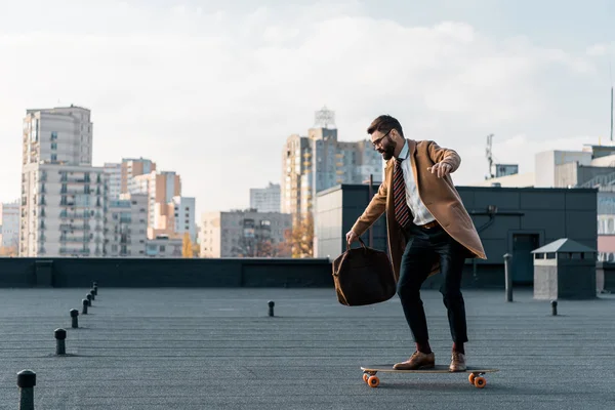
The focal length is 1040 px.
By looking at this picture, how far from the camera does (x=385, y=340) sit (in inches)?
485

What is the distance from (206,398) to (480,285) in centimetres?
2585

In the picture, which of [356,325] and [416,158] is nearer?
[416,158]

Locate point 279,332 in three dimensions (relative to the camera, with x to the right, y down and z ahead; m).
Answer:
(-0.37, 1.66, 13.49)

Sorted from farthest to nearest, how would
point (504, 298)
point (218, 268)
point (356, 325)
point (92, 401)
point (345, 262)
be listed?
1. point (218, 268)
2. point (504, 298)
3. point (356, 325)
4. point (345, 262)
5. point (92, 401)

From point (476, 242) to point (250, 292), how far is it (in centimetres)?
2065

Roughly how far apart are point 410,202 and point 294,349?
3.39 meters

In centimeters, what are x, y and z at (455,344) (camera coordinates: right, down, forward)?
(116, 110, 814)

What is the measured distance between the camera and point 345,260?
8.76 m

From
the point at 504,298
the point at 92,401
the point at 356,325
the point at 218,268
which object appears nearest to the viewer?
the point at 92,401

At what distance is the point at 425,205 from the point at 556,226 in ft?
87.0

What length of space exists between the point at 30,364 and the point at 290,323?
626 cm

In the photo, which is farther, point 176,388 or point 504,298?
point 504,298

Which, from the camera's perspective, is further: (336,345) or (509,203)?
(509,203)

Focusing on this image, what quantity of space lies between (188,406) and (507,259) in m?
17.8

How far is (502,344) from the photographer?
38.6 feet

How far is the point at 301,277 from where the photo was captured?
32344mm

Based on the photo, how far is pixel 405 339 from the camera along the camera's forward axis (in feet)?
41.0

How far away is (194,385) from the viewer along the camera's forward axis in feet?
26.3

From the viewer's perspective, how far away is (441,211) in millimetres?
7992

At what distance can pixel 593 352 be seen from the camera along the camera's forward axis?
36.0ft

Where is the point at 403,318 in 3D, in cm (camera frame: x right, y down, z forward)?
(154, 182, 1667)

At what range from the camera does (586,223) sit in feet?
110
